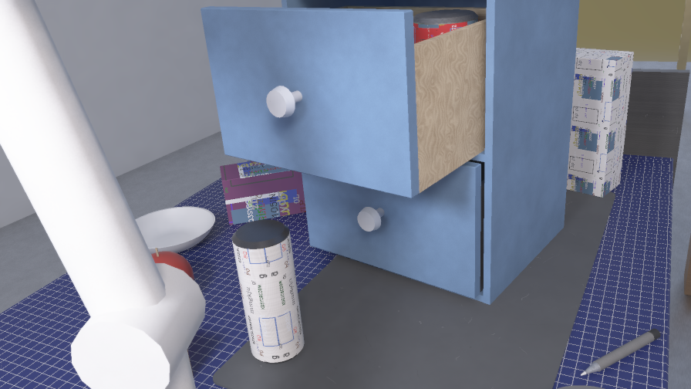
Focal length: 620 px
The straight-line distance between the box at (x=261, y=191) and the bowl at (x=175, y=228) is 0.13 meters.
The additional distance from the camera to the can at (x=269, y=290), beyond point (x=93, y=221), is 0.24 meters.
The distance from the camera to the bowl at (x=175, y=228) is 0.89 meters.
Of the two, the pen at (x=622, y=351) and point (x=507, y=245), the farther is point (x=507, y=245).
From the camera's viewpoint, the closer of the box at (x=261, y=191) and point (x=291, y=270) is point (x=291, y=270).
Of the two, point (x=259, y=147) and point (x=387, y=170), the one nearest the camera is point (x=387, y=170).
